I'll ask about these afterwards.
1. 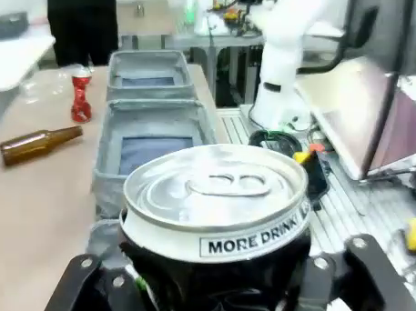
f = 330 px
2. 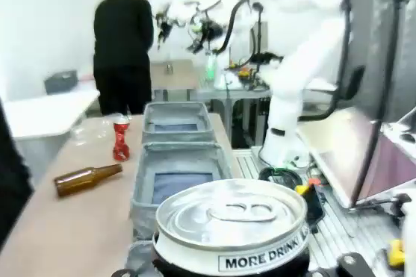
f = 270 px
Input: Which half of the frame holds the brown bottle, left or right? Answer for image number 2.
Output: left
